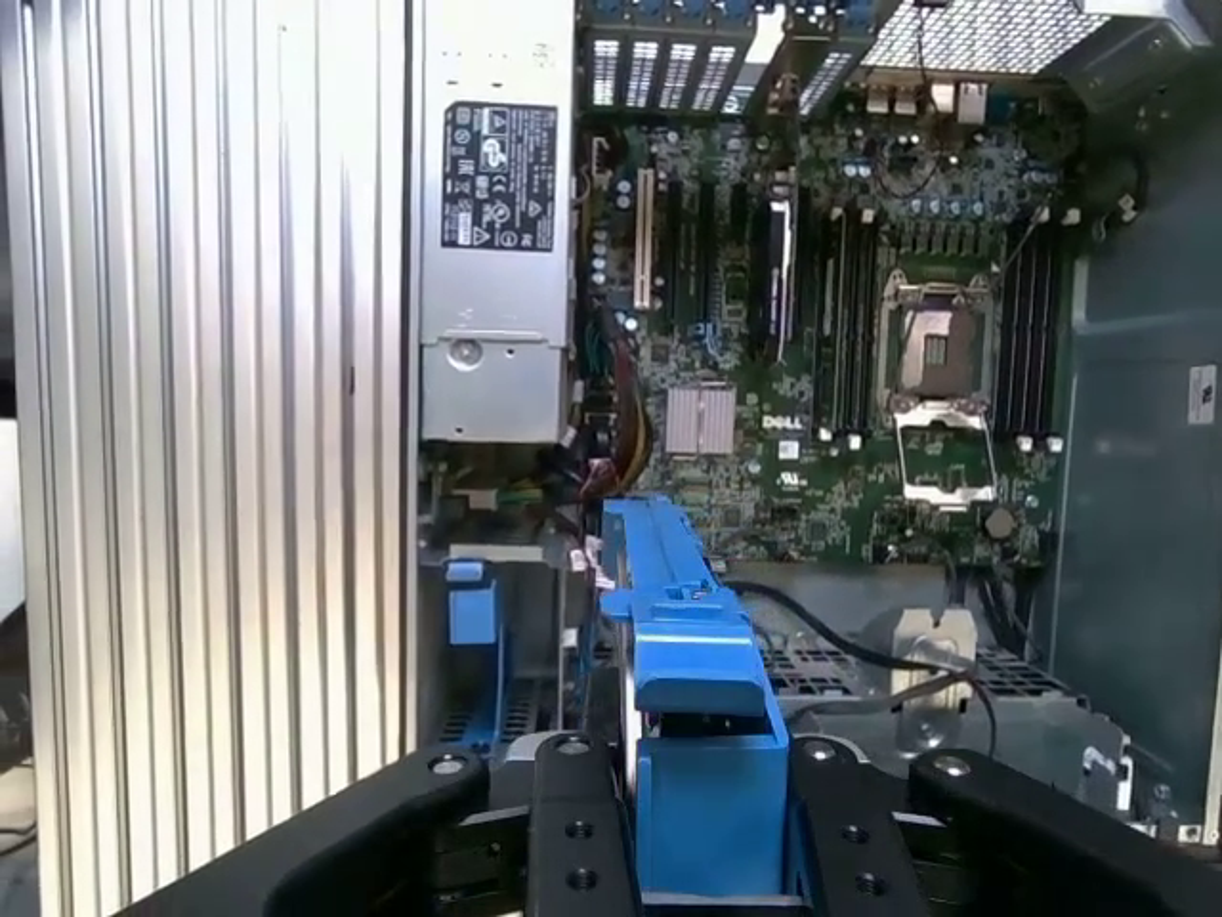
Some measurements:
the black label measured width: 0.049 m
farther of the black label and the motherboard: The motherboard
